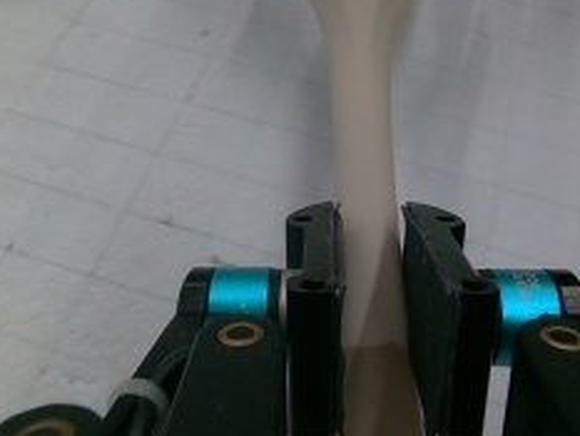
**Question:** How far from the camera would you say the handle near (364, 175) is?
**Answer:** 0.113 meters

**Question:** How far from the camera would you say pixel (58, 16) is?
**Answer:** 0.181 meters

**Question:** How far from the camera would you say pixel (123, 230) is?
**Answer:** 0.145 meters

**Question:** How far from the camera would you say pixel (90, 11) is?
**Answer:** 0.183 meters

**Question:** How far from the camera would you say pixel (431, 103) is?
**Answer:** 0.164 meters

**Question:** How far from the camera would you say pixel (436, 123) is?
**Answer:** 0.161 meters

